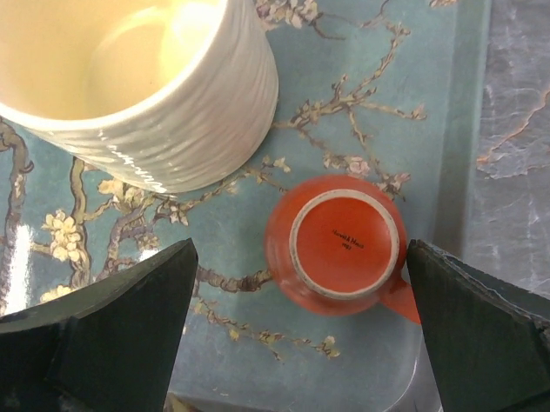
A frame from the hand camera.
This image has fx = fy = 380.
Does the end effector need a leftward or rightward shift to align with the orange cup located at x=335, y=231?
Right.
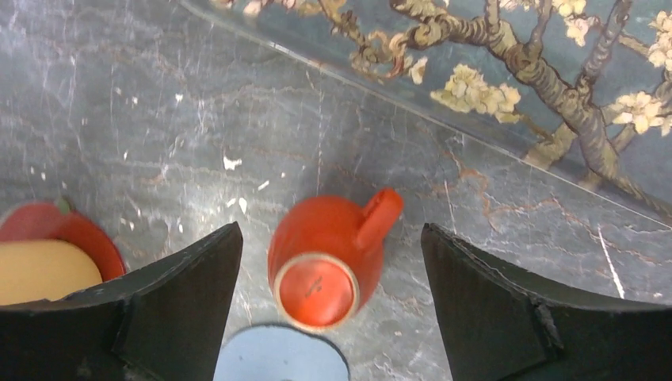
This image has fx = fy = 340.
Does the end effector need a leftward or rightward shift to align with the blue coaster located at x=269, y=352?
Left.
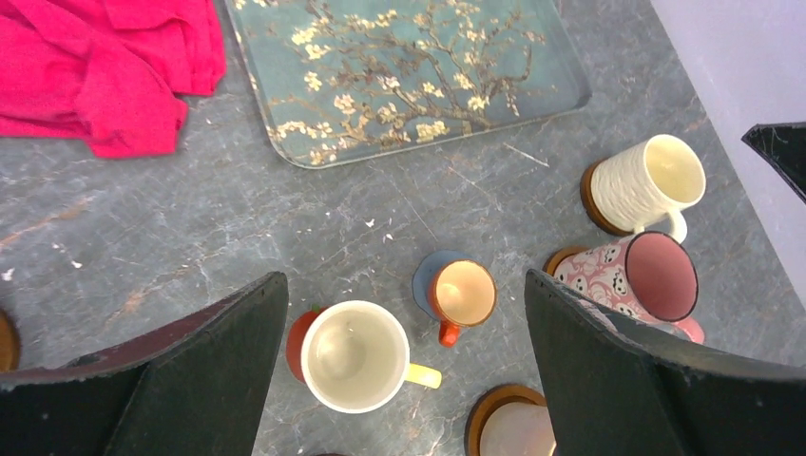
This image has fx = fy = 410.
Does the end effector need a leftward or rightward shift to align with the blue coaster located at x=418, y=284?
Right.
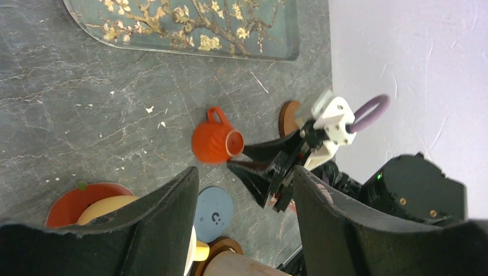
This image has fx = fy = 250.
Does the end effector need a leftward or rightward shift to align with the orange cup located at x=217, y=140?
Left.
